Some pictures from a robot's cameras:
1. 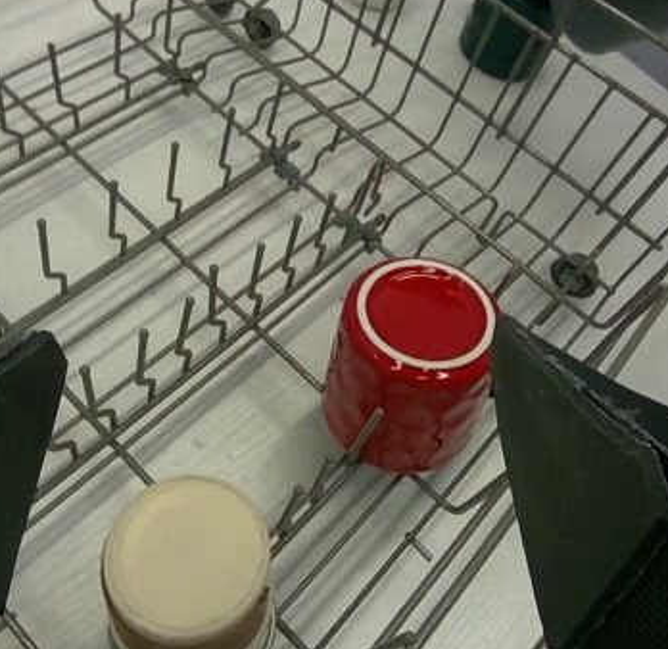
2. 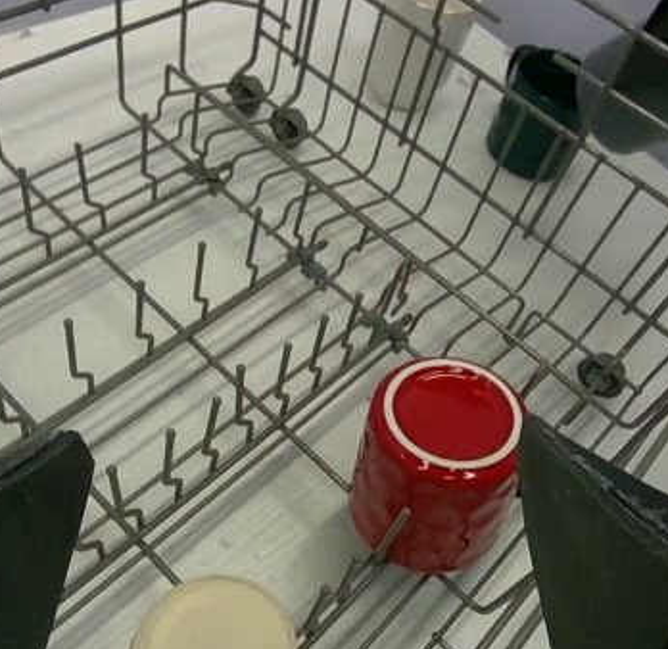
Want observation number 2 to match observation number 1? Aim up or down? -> Down
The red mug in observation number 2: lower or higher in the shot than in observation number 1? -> Lower
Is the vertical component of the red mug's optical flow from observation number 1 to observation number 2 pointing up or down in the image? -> Down
